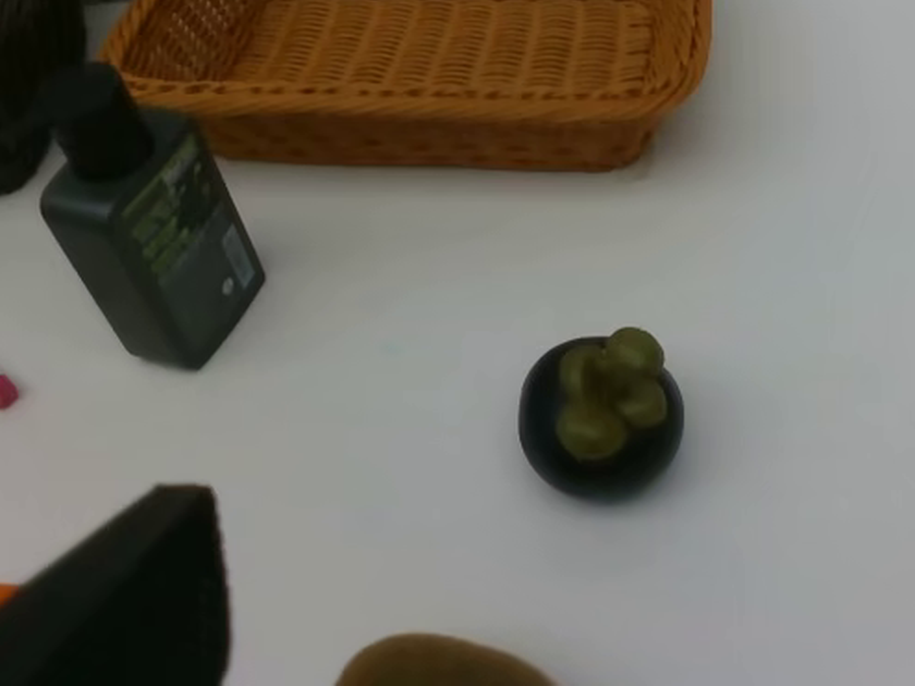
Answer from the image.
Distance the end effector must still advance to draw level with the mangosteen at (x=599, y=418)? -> 25.0 cm
